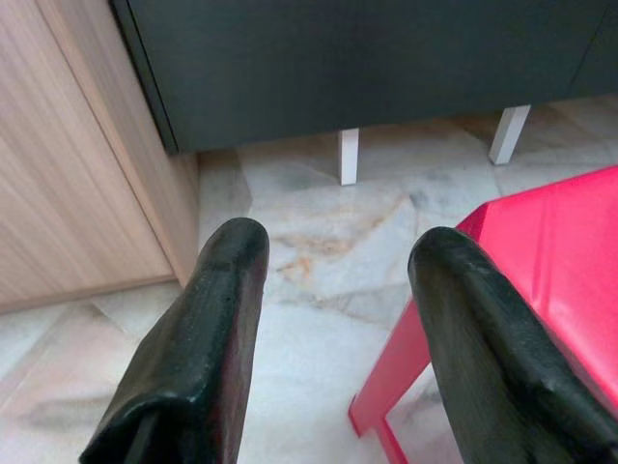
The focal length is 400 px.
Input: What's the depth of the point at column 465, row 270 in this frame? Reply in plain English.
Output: The point at column 465, row 270 sits about 3.1 inches away.
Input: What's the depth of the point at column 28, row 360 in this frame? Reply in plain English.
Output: The point at column 28, row 360 sits about 27.5 inches away.
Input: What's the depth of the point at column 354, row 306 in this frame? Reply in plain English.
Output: The point at column 354, row 306 sits about 29.4 inches away.
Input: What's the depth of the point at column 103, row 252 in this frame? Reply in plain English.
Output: The point at column 103, row 252 sits about 24.6 inches away.
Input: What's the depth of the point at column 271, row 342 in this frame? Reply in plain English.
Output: The point at column 271, row 342 sits about 27.6 inches away.
